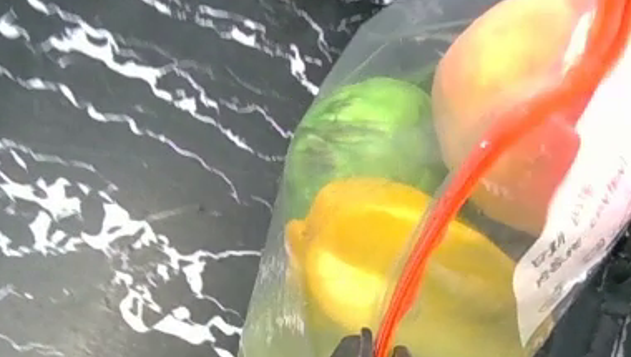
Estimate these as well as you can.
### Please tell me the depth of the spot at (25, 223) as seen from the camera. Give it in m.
0.396 m

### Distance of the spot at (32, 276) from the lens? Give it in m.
0.384 m

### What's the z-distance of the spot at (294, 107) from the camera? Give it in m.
0.476 m

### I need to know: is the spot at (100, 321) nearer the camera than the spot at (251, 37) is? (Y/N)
Y

